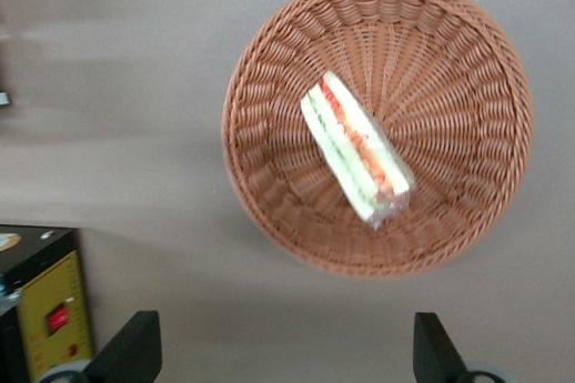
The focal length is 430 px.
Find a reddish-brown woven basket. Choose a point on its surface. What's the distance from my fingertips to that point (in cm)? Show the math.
Where the fingertips would meet: at (290, 318), depth ≈ 16.3 cm
Reddish-brown woven basket: at (475, 97), depth ≈ 43.5 cm
Forward = object depth − fingertip depth = 43.5 − 16.3 = 27.2 cm
Right of the fingertips ≈ 16.7 cm
Down from the fingertips ≈ -13.6 cm
Distance = √(forward² + right² + down²) = √(27.2² + 16.7² + (-13.6)²) = 34.7 cm
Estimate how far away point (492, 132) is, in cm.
42.9
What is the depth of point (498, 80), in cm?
39.9
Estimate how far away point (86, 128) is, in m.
0.48
